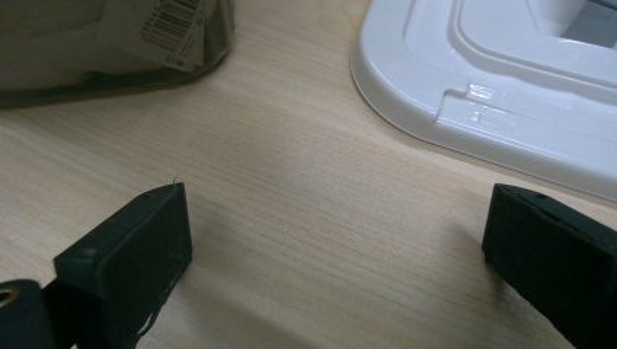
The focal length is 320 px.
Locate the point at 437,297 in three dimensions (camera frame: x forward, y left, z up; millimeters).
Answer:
(92, -38, -36)

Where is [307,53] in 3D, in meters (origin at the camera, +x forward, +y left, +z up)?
(0.137, 0.000, 0.053)

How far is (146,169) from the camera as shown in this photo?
112mm

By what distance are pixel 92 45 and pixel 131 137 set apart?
0.107 feet

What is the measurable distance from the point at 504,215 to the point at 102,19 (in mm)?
128

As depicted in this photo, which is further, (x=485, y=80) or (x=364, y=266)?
(x=485, y=80)

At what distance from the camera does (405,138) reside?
0.383ft

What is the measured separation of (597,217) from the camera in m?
0.102

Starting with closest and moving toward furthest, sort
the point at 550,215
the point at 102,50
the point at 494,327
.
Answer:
the point at 550,215 < the point at 494,327 < the point at 102,50

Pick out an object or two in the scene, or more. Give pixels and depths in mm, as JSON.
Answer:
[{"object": "barcode sticker", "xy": [172, 28], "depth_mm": 107}]

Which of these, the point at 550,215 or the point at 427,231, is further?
the point at 427,231

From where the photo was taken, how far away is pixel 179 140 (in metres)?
0.117

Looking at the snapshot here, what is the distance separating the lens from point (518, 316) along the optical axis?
0.292 ft

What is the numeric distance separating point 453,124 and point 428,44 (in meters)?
0.039

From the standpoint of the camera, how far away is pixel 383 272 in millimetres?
95

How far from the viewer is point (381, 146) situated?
0.115 m

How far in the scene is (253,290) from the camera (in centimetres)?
9.3

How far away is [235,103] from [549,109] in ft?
0.378
